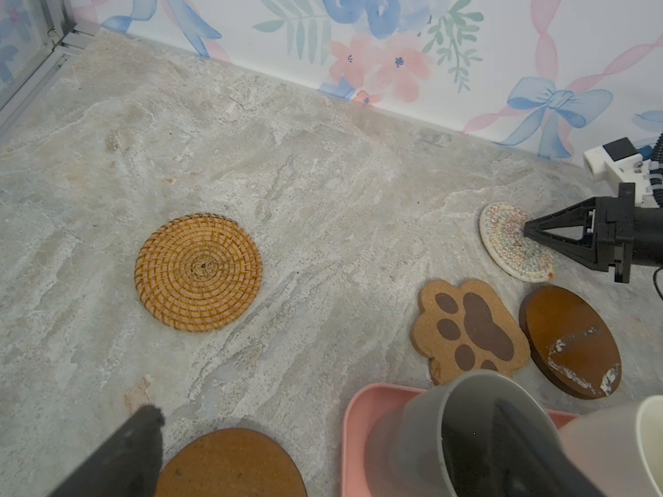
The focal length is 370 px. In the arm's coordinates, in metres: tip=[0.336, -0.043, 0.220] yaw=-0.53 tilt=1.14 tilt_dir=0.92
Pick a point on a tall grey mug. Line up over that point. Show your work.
Tall grey mug: at (426, 438)
Spot straight below the gripper: (246, 475)
Error right in the image ≈ 0.087 m
Error up in the image ≈ 0.012 m
Image right, in the arm's axes = (cos(yaw), sin(yaw)) = (cos(-0.53), sin(-0.53)) = (0.863, -0.506)
Image up, in the arm's axes = (-sin(yaw), cos(yaw)) = (0.506, 0.863)
Move = error right * image right + error up * image up = 0.087 * (0.863, -0.506) + 0.012 * (0.506, 0.863) = (0.081, -0.034) m
Target = tip + move = (0.336, -0.043) + (0.081, -0.034) = (0.417, -0.077) m
Length of the move = sqrt(0.081^2 + (-0.034)^2) = 0.088 m
Already lined up (within 0.02 m)? 0.088 >= 0.02, so no
